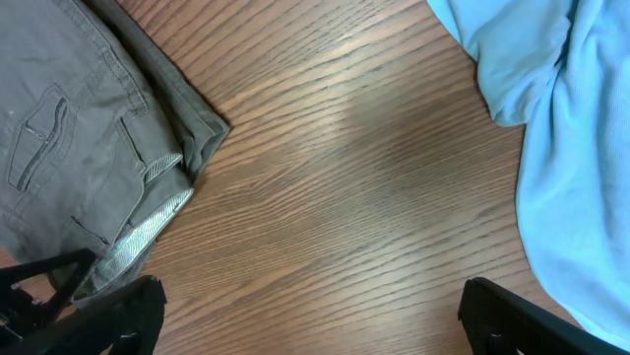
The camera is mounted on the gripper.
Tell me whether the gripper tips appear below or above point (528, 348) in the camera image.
above
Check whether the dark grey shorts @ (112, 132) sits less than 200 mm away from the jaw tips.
no
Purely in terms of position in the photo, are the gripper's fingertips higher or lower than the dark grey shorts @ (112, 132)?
lower
